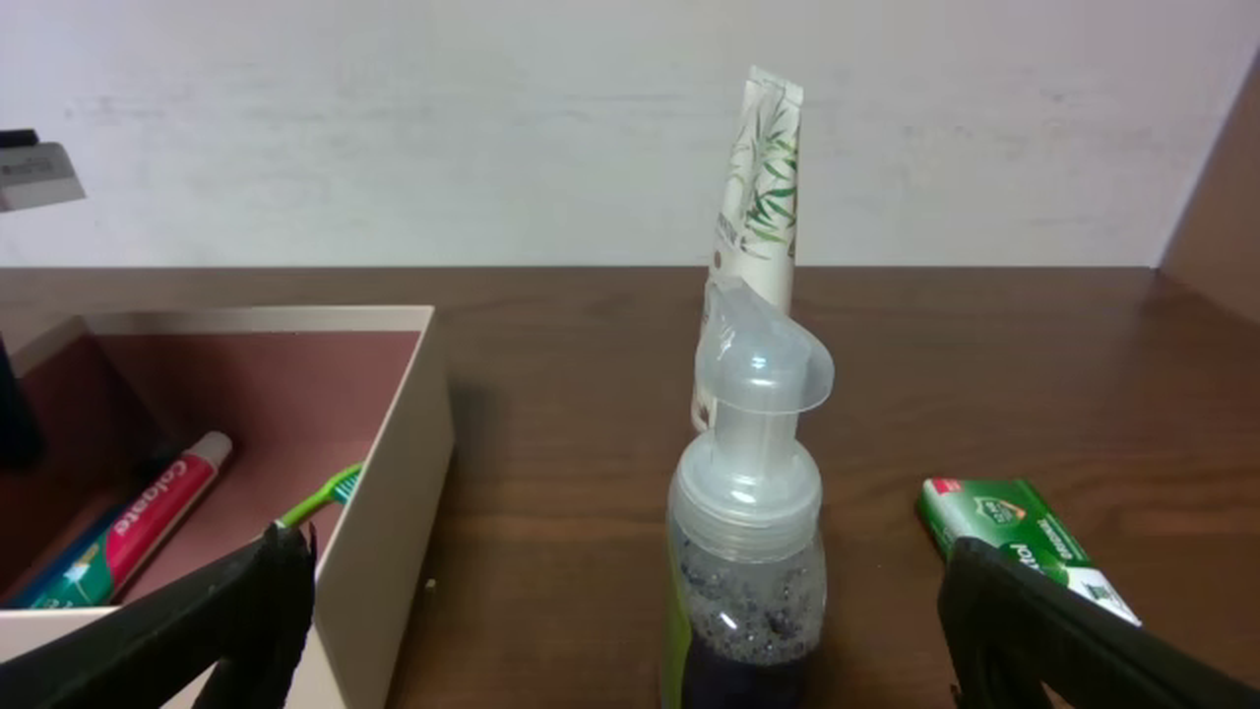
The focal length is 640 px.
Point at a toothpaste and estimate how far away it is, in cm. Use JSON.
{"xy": [103, 570], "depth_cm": 28.2}
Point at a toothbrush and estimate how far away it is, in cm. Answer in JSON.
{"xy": [308, 511], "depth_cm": 33.0}
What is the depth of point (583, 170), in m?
0.57
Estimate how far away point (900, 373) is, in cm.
45.9
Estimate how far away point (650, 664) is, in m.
0.27
